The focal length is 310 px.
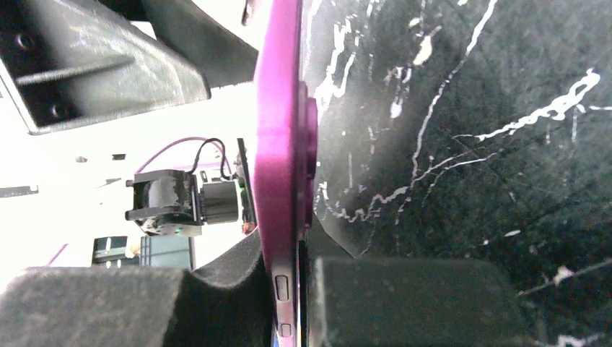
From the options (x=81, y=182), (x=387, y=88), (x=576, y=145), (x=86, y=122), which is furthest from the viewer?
(x=81, y=182)

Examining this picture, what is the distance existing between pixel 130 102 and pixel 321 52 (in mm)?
99

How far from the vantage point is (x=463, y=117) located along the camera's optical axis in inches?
3.34

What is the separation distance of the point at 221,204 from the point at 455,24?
39.3 cm

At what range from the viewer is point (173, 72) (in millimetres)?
132

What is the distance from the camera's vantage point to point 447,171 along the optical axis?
0.092 metres

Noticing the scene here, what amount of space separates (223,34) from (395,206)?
0.154m

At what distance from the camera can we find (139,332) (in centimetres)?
3.0

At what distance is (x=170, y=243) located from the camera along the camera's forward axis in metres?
2.330

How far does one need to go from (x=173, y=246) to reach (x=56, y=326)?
8.336ft

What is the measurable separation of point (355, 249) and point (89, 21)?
0.504 ft

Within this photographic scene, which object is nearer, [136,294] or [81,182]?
[136,294]

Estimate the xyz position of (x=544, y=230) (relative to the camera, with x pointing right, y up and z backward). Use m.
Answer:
(0.052, -0.012, -0.067)

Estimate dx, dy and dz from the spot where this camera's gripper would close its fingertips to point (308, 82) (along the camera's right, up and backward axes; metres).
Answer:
(0.009, 0.075, -0.043)

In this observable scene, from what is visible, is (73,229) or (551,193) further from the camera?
(73,229)

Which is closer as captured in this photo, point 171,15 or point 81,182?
point 171,15

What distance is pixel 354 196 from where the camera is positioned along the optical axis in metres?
0.149

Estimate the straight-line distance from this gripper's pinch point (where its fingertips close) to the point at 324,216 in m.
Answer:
0.042

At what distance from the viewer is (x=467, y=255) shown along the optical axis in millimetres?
88

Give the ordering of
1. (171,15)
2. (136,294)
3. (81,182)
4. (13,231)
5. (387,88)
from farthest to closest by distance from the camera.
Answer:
(81,182) > (13,231) > (171,15) > (387,88) > (136,294)

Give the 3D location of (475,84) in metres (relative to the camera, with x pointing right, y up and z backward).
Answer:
(0.044, 0.024, -0.080)

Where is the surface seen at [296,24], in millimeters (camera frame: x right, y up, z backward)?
(-2, 33, -68)

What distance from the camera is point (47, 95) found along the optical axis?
141 millimetres

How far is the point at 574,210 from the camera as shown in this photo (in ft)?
0.202

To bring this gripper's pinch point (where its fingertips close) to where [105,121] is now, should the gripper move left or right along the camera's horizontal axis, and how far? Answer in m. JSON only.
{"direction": "left", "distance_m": 0.088}

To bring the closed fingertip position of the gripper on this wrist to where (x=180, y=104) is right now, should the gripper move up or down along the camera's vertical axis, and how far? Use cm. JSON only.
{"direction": "up", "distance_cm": 5.0}

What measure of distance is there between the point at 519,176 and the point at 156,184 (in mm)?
411
